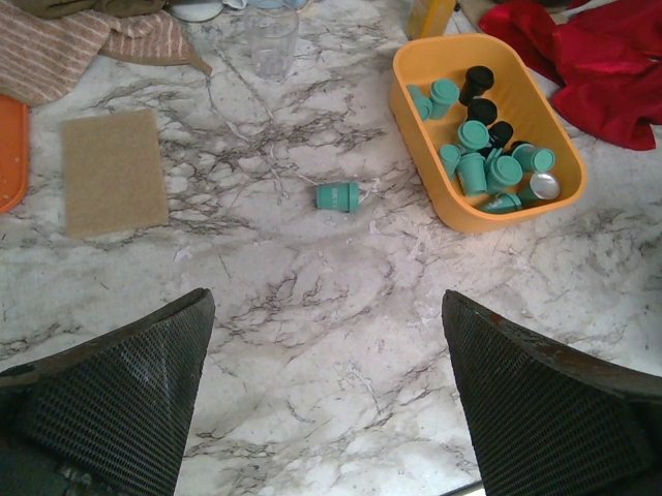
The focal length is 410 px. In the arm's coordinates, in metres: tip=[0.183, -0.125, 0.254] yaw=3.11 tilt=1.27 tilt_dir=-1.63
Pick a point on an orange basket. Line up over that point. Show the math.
Orange basket: at (426, 61)
Where the gripper would land: (295, 370)
Offset right in the picture ≈ 0.147 m
Offset up in the picture ≈ 0.367 m
Picture right, in the arm's axes = (cos(yaw), sin(yaw)) = (cos(3.11), sin(3.11)) = (-1.000, 0.032)
Picture up, in the arm's axes = (-sin(yaw), cos(yaw)) = (-0.032, -1.000)
Move = offset right · picture right + offset up · picture up = 0.147 · (-1.000, 0.032) + 0.367 · (-0.032, -1.000) = (-0.159, -0.362) m
Goal = tip + move = (0.183, -0.125) + (-0.159, -0.362) = (0.024, -0.487) m
Length of the move = √((-0.159)² + (-0.362)²) = 0.395 m
Already lined up (within 0.02 m)? 0.395 ≥ 0.02, so no
